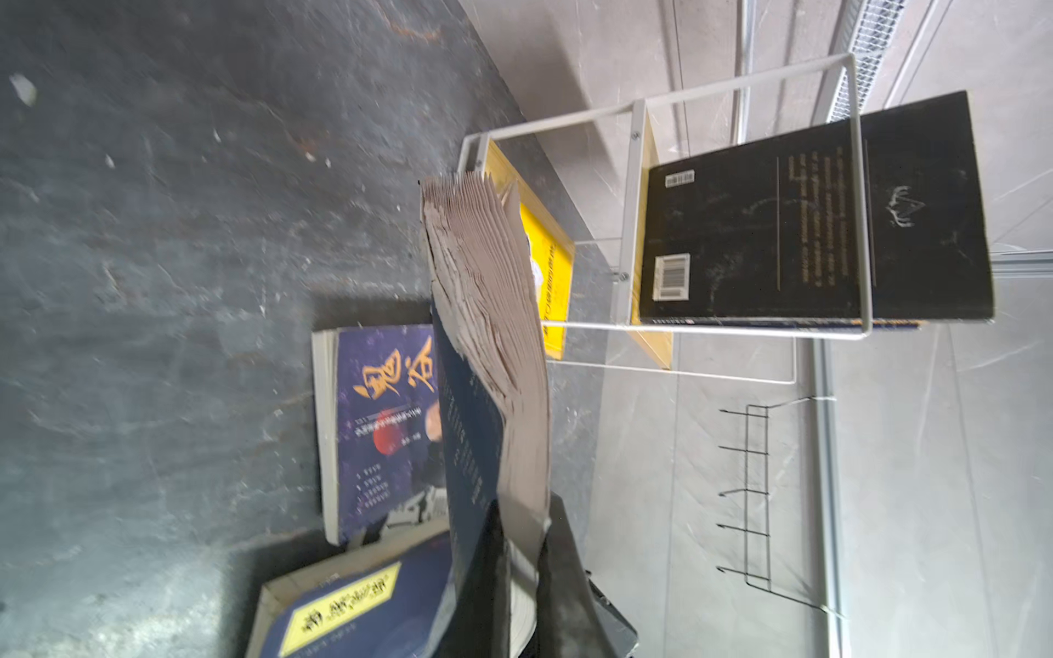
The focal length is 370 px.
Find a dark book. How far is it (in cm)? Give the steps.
Location: (374, 364)
Edges: (371, 327), (385, 516)
Size in pixels = sqrt((385 - 371)^2 + (516 - 327)^2) = 190 px
Physical size ≈ 14.9 cm
Depth = focal length * physical size / size in pixels = 370 * 14.9 / 190 = 29.0 cm
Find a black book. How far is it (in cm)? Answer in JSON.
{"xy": [751, 209], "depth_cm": 29.7}
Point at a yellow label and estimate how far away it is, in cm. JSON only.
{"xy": [330, 611], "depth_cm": 26.8}
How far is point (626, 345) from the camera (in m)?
1.042
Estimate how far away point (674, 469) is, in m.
0.895
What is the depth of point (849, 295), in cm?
24.8
